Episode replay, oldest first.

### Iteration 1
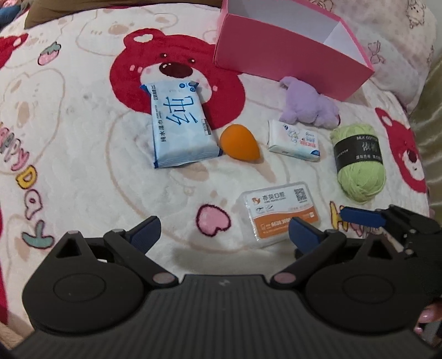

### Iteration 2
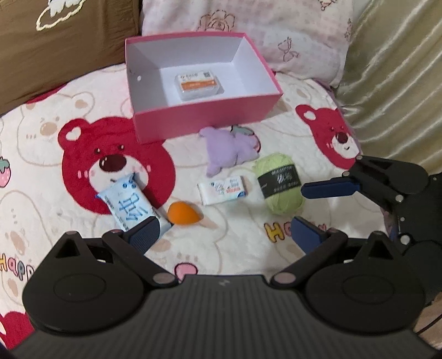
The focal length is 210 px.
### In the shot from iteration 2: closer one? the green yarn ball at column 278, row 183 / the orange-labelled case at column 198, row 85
green yarn ball

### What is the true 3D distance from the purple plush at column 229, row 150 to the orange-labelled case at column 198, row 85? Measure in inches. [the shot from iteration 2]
6.5

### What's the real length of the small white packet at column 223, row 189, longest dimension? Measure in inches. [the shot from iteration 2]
3.3

